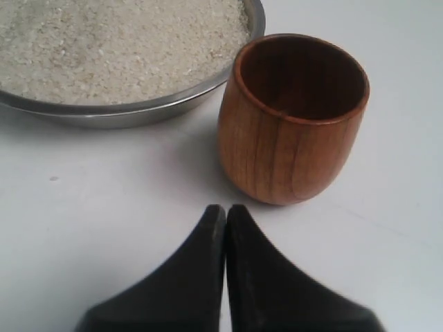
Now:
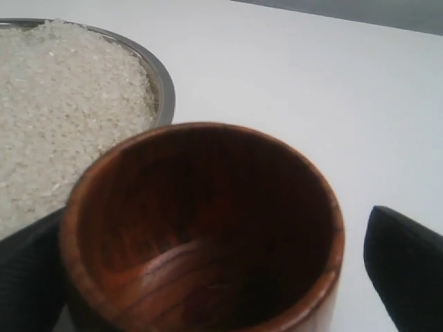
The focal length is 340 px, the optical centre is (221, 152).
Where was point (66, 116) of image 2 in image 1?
[190, 25]
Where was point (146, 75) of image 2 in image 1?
[242, 1]
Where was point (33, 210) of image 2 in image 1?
[180, 81]
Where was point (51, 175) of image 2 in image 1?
[185, 63]
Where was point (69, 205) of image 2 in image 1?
[235, 65]
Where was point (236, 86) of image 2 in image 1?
[306, 17]
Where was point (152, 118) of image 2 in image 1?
[247, 34]
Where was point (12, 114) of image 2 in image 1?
[160, 19]
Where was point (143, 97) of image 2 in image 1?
[239, 18]
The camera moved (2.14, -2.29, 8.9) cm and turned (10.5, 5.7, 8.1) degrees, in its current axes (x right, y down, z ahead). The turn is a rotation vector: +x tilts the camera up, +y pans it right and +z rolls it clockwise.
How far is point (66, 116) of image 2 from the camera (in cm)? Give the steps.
Match in image 1: (190, 25)
Lens distortion: small
Without the rotation = (190, 25) rotated by (-10.5, -5.7, -8.1) degrees = (145, 98)
Shift in x = 145 - 66 = 79 px
Pixels from centre = 145 - 221 = -76 px
Depth = (focal length × move right - pixels from centre × move ahead) / shift = (340 × 2.14 - (-76) × 8.9) / 79 = (727.6 - (-676.4)) / 79 = 1404 / 79 = 17.8 cm
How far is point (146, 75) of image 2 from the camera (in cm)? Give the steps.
Match in image 1: (242, 1)
Lens distortion: small
Without the rotation = (242, 1) rotated by (-10.5, -5.7, -8.1) degrees = (192, 71)
Shift in x = 192 - 146 = 46 px
Pixels from centre = 192 - 221 = -29 px
Depth = (focal length × move right - pixels from centre × move ahead) / shift = (340 × 2.14 - (-29) × 8.9) / 46 = (727.6 - (-258.1)) / 46 = 985.7 / 46 = 21.4 cm
